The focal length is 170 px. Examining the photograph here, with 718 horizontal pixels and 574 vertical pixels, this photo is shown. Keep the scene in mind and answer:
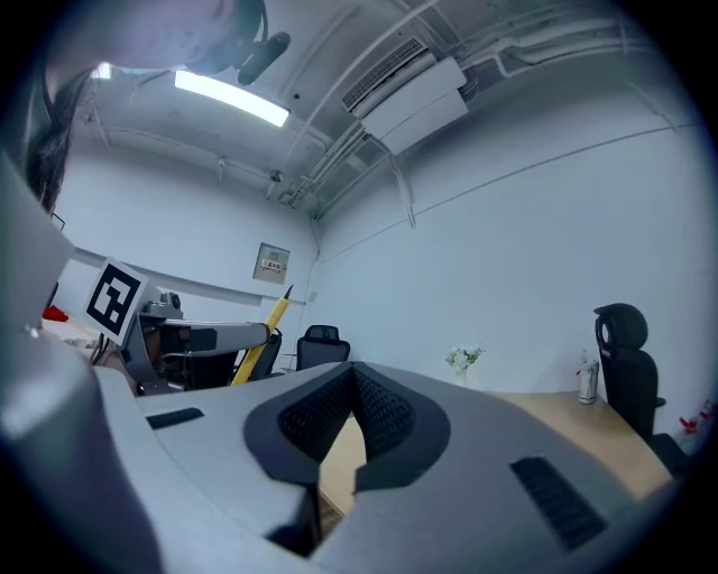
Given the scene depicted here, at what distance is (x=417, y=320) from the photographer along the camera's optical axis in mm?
1229

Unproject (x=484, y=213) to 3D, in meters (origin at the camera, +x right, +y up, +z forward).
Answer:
(0.909, 0.475, 0.974)

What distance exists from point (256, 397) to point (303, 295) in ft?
8.614

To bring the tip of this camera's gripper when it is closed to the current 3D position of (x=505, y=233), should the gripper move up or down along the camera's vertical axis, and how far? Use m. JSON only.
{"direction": "up", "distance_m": 0.354}

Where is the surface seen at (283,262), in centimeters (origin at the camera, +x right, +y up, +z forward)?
(-109.6, 27.4, 245.0)

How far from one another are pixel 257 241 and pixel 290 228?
59.1 cm

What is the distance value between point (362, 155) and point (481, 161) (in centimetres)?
155.3

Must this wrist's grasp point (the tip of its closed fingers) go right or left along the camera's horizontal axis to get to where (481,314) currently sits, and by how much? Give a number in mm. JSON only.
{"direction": "right", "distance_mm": 791}

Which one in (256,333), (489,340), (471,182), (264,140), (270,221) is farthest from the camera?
(270,221)

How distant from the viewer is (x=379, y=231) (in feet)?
5.772

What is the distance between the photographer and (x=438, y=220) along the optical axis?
49.61 inches

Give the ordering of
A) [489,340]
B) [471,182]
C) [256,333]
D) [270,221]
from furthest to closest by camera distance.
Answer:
1. [270,221]
2. [471,182]
3. [489,340]
4. [256,333]

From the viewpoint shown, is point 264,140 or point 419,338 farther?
point 264,140

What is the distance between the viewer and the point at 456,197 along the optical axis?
3.804ft

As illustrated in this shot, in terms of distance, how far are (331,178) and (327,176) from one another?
0.243m

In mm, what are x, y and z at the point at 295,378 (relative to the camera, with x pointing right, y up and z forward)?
(-31, -51, 79)

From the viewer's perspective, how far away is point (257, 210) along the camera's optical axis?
7.510 ft

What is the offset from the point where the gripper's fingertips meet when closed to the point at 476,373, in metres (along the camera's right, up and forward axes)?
(0.748, -0.518, 0.718)

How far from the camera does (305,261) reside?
8.823ft

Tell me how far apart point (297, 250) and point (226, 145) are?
6.289 feet

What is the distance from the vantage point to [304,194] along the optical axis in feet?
8.047

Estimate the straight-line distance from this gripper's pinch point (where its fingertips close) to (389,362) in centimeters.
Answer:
140.6

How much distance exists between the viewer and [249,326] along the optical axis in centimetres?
15.2

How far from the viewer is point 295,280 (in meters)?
2.530

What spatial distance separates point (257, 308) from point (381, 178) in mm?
2405

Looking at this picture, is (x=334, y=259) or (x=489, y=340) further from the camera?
(x=334, y=259)
